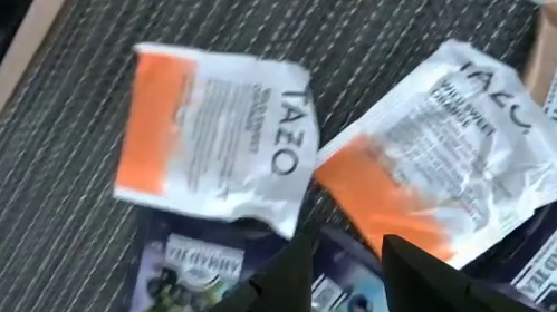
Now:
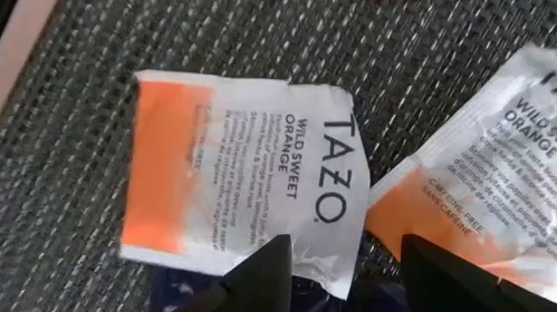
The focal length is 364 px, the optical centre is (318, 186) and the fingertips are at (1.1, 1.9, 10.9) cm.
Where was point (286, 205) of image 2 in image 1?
[248, 159]
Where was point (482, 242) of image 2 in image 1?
[410, 194]
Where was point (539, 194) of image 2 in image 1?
[456, 157]
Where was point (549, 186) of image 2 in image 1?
[464, 151]
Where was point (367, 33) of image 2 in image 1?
[327, 22]
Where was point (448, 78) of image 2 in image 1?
[391, 62]
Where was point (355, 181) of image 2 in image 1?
[305, 140]
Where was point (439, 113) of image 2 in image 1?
[382, 90]
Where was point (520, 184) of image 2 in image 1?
[442, 148]
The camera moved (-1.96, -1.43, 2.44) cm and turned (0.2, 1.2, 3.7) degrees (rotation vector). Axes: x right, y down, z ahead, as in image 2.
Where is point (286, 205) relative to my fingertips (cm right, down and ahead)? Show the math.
Same point in image 1: (248, 159)
Lens distortion: small
With the camera's turn undone = (248, 159) rotated by (-0.2, -1.2, -3.7) degrees = (239, 165)
Parallax in x = 239 - 286 = -47 px
Pixels from centre = 239 - 318 = -79 px
Depth = (focal length · move right - pixels from centre · move ahead) / parallax = (364 · (-1.96) - (-79) · 2.44) / (-47) = (-713.44 - (-192.76)) / (-47) = -520.68 / (-47) = 11.1 cm
Right of the camera = (x - centre x) · depth / focal length = (286 - 318) · 11.1 / 364 = -1.0 cm
Down from the camera = (y - centre y) · depth / focal length = (205 - 186) · 11.1 / 364 = 0.6 cm
Offset = (right, down, depth) - fingertips = (-1.0, 0.6, 11.1) - (1.1, 1.9, 10.9) = (-2.1, -1.3, 0.2) cm
Is that point where the fingertips would close? maybe
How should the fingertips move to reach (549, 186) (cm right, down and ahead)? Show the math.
Same point in image 1: (464, 151)
Lens distortion: small
With the camera's turn undone = (464, 151) rotated by (-0.2, -1.2, -3.7) degrees = (453, 144)
Parallax in x = 453 - 549 = -96 px
Pixels from centre = 453 - 318 = 135 px
Depth = (focal length · move right - pixels from centre · move ahead) / parallax = (364 · (-1.96) - 135 · 2.44) / (-96) = (-713.44 - 329.4) / (-96) = -1042.84 / (-96) = 10.9 cm
Right of the camera = (x - centre x) · depth / focal length = (549 - 318) · 10.9 / 364 = 6.9 cm
Down from the camera = (y - centre y) · depth / focal length = (186 - 186) · 10.9 / 364 = 0.0 cm
Offset = (right, down, depth) - fingertips = (6.9, 0.0, 10.9) - (1.1, 1.9, 10.9) = (5.8, -1.9, 0.0) cm
Is that point where the fingertips would close? no
